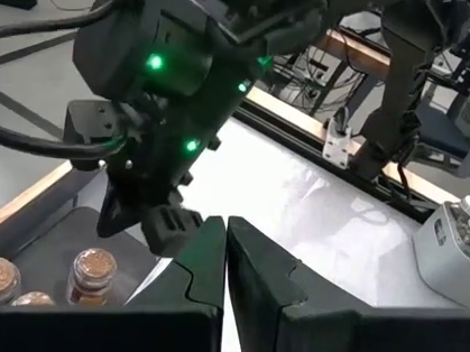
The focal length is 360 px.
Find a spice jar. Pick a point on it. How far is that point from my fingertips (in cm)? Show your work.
Where the fingertips would meet: at (228, 235), depth ≈ 11.0 cm
Spice jar: at (93, 269), depth ≈ 31.8 cm
Forward = object depth - fingertip depth = 31.8 - 11.0 = 20.8 cm
Right of the fingertips ≈ -9.8 cm
Down from the fingertips ≈ 6.7 cm
Distance = sqrt(forward^2 + right^2 + down^2) = sqrt(20.8^2 + (-9.8)^2 + 6.7^2) = 23.9 cm
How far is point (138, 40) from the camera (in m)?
0.19
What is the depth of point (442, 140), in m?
1.93
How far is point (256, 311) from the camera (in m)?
0.07
